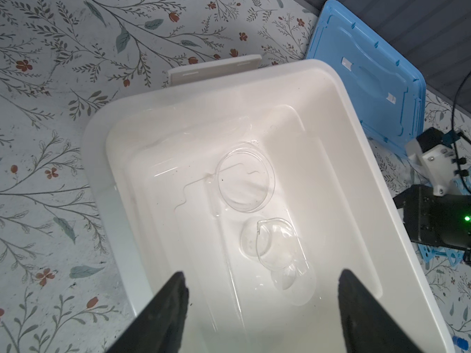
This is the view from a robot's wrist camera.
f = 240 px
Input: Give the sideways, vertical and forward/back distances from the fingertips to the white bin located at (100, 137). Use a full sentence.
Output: For the jaws to reach the white bin, they need to travel 102 millimetres to the left, 27 millimetres up and 78 millimetres forward.
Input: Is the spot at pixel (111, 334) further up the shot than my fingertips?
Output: No.
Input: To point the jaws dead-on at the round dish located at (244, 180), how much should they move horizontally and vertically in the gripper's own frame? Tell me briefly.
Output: Shift 22 millimetres to the left and 115 millimetres down.
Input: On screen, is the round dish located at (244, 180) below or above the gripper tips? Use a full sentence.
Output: In the camera image, the round dish located at (244, 180) is above the gripper tips.
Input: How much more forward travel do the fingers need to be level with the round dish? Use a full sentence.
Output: The forward distance from the fingertips along the tool axis to the round dish is 245 millimetres.
